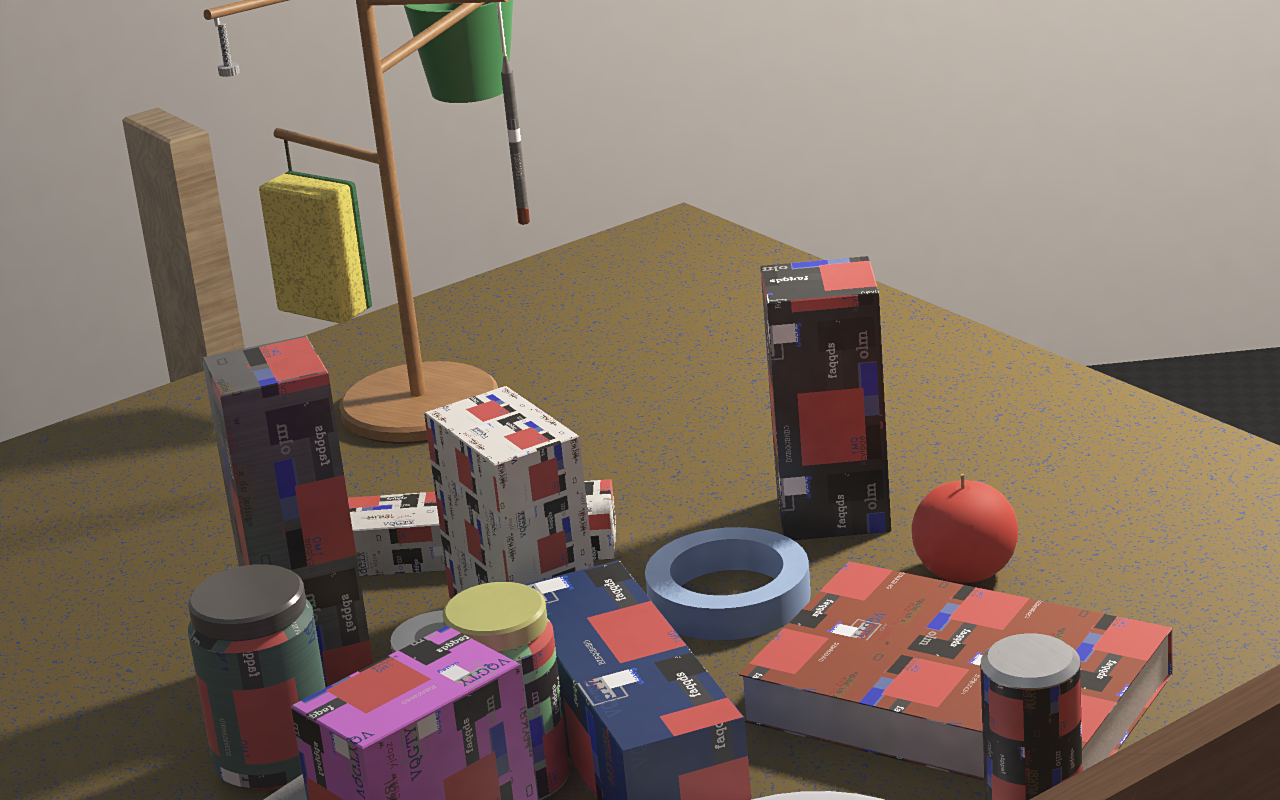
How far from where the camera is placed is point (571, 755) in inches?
61.70

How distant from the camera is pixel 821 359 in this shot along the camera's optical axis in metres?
1.736

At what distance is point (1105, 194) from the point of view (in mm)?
3970

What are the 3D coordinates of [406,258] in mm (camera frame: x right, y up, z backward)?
(-179, 109, -1983)

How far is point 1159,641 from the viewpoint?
5.154 ft

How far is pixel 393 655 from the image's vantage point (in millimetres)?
1379

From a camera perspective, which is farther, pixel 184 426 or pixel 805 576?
pixel 184 426

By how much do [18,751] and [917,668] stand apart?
1.867 feet

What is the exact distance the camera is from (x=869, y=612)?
5.355ft

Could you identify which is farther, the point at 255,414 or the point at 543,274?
the point at 543,274

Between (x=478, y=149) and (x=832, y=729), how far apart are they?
95.73 inches

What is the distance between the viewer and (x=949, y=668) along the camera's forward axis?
61.59 inches

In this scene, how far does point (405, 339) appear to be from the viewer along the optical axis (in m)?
2.010

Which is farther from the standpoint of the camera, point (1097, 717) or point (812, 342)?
point (812, 342)

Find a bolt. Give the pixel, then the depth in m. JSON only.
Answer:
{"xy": [227, 65], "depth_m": 1.780}

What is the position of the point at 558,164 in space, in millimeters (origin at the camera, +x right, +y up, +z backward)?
(-123, 356, -3911)

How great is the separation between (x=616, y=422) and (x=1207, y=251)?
2233mm

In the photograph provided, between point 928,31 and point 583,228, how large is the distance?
0.600 meters
